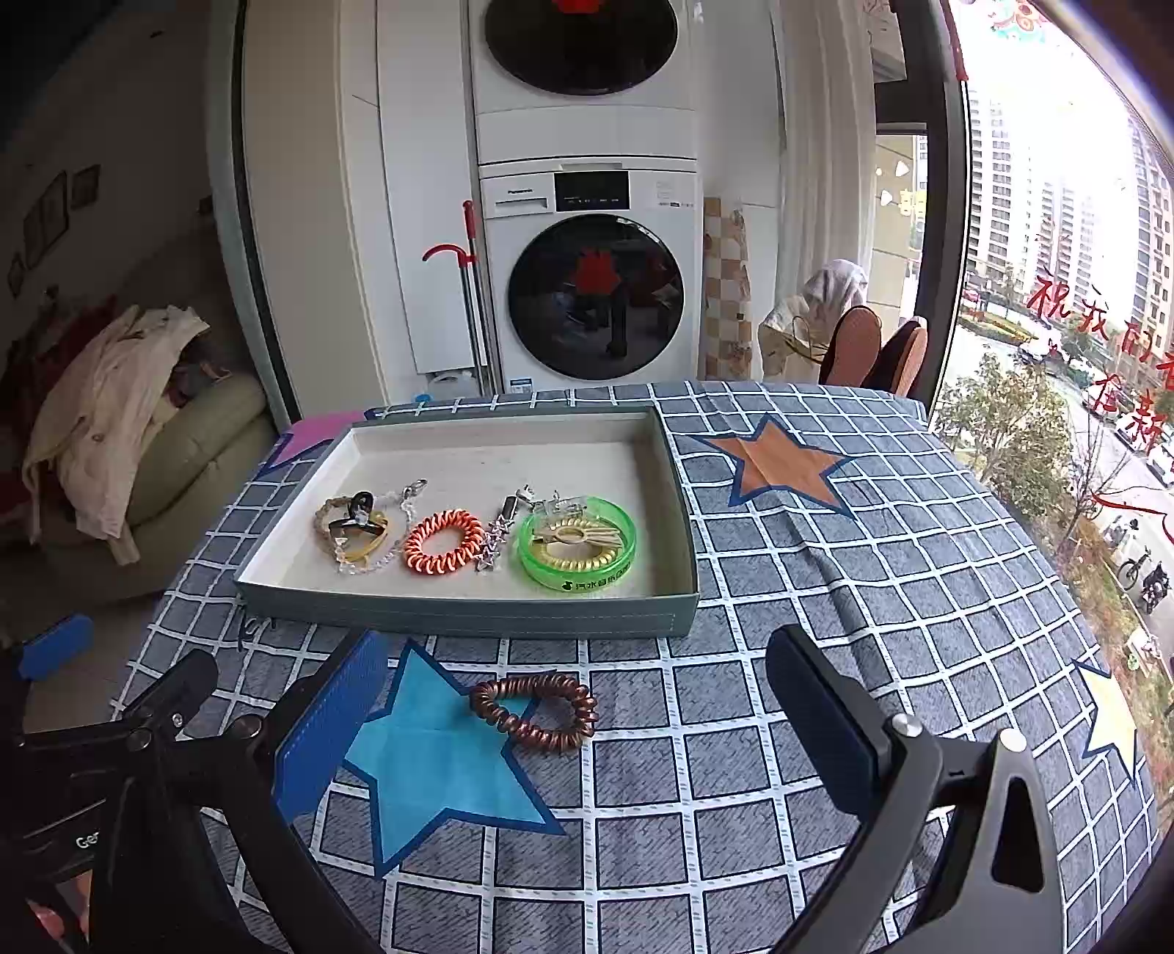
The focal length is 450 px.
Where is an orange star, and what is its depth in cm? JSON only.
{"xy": [772, 461], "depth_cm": 36.3}
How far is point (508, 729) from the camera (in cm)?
18.2
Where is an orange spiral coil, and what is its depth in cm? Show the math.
Location: (462, 521)
Endpoints: (405, 561), (481, 523)
Size in the image = sqrt((481 - 405)^2 + (561 - 523)^2) = 85 px
Actual size ≈ 5.7 cm
Depth = focal length * actual size / size in the image = 450 * 5.7 / 85 = 30.2 cm
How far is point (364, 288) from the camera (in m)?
0.857
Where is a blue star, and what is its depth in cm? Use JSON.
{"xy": [430, 759], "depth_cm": 18.3}
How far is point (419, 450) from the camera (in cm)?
40.4
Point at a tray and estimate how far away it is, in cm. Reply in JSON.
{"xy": [475, 459], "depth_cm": 38.6}
